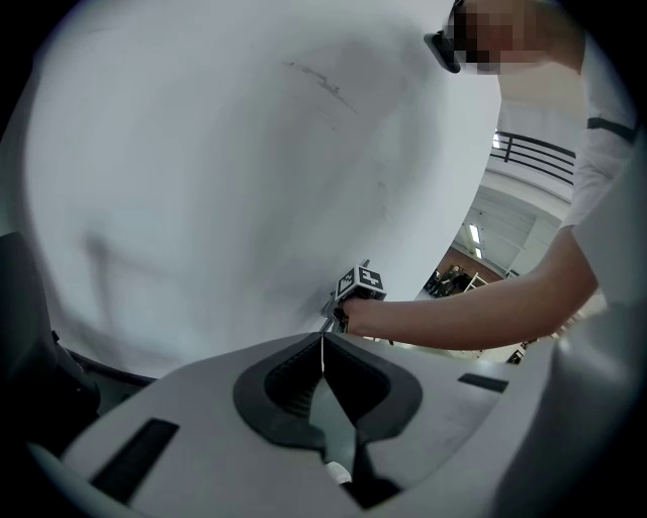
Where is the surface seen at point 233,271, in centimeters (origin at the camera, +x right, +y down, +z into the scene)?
(-18.0, 2.8, 28.2)

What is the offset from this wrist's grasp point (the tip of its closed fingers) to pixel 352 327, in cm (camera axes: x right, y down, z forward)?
(4.7, 7.4, 15.3)

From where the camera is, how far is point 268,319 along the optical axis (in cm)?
38.8

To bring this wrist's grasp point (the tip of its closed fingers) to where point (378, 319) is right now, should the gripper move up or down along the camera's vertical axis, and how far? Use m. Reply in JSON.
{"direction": "down", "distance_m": 0.047}

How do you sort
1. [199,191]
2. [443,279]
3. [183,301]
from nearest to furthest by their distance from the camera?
[199,191] → [183,301] → [443,279]

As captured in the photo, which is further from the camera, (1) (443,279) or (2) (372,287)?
(1) (443,279)

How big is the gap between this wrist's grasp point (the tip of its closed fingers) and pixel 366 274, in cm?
22.5

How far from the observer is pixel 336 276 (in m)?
0.401

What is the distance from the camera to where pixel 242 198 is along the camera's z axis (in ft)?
0.744

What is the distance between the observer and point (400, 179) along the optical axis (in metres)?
0.326

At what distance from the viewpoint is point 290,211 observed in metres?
0.272

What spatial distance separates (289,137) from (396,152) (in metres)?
0.241

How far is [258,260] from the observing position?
294 millimetres

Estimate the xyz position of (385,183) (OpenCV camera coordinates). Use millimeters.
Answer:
(146, -171, 315)

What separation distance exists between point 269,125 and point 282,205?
0.135 metres

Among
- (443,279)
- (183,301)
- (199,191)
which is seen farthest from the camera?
(443,279)

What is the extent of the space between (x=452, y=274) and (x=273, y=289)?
23.781ft

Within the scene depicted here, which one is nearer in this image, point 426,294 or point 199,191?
point 199,191

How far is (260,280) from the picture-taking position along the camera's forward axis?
1.049 feet

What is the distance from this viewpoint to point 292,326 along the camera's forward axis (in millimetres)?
444

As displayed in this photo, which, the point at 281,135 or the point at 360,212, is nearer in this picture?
the point at 281,135

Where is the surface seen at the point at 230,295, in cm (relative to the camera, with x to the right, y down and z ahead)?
(-20.4, 8.5, 30.7)

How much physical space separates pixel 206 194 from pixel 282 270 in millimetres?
208

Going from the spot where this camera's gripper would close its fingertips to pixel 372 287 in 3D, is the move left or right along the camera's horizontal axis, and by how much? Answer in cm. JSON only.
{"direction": "right", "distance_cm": 9.1}

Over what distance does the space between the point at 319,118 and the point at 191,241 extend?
30.7cm

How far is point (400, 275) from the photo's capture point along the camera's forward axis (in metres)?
0.537

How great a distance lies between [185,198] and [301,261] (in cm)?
25.1
